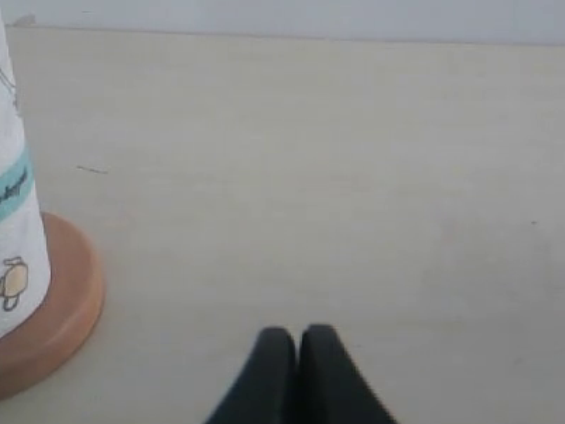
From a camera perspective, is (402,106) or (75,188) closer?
(75,188)

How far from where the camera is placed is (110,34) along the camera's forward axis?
2.151 feet

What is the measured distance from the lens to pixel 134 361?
0.336 meters

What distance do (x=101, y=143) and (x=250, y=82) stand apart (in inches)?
5.80

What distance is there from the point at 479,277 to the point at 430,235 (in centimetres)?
4.4

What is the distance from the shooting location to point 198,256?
0.400 m

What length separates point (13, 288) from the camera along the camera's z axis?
31.1 cm

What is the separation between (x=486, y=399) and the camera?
322 millimetres

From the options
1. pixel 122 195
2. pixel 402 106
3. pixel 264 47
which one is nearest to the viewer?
pixel 122 195

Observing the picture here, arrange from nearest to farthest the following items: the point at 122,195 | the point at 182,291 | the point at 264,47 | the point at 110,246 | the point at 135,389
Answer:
the point at 135,389, the point at 182,291, the point at 110,246, the point at 122,195, the point at 264,47

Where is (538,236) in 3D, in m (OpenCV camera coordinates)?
(0.157, 0.015, 0.422)

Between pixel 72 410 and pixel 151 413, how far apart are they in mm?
35

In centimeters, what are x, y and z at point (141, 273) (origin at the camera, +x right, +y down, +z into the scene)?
(-7.8, 3.4, 38.7)

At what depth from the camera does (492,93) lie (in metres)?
0.581

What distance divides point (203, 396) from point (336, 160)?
0.219 meters

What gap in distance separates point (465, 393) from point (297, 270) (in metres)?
0.115

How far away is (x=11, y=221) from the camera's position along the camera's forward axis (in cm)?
29.1

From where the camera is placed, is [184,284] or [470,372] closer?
[470,372]

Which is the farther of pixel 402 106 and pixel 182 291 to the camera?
pixel 402 106

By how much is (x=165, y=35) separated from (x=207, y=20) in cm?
4.3

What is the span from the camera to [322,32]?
65.9cm

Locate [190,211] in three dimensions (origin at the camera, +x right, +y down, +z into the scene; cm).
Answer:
(-5.7, -0.1, 43.4)

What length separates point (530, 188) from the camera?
46.5cm
